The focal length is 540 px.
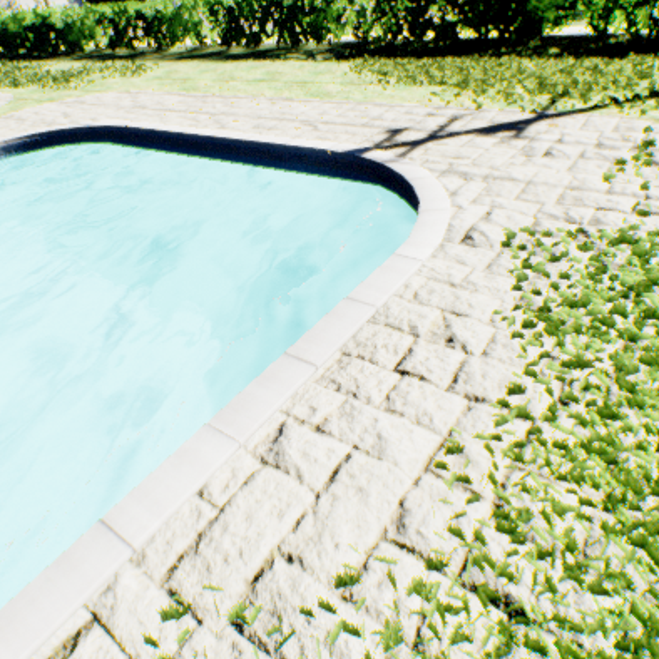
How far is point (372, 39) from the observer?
15038 millimetres

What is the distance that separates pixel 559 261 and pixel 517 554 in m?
2.84

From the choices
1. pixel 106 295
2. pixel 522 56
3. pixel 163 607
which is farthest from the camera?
pixel 522 56

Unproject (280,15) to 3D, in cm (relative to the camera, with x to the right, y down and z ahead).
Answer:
(-151, -956, 1534)

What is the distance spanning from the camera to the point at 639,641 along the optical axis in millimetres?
2423

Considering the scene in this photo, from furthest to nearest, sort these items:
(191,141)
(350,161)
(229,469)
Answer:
(191,141), (350,161), (229,469)

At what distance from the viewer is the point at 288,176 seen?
8521mm

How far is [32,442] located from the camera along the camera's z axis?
24.0 ft

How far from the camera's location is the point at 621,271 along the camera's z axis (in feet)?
15.0

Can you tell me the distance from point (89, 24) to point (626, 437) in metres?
26.1

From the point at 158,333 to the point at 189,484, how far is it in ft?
22.1

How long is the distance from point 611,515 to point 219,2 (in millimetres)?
18797

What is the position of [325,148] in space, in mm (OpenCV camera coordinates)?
(-79, -2734, 7796)

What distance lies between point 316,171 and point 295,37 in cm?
962

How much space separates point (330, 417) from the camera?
355cm

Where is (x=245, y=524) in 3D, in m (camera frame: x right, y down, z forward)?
(-0.47, 1.03, 2.97)

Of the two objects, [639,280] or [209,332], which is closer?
[639,280]

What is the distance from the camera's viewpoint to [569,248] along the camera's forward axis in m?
5.00

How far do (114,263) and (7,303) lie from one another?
7.86 feet

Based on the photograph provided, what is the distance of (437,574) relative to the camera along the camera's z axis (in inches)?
107

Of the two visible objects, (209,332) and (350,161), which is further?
(209,332)

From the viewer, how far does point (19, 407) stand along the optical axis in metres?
7.91

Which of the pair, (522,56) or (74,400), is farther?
(522,56)
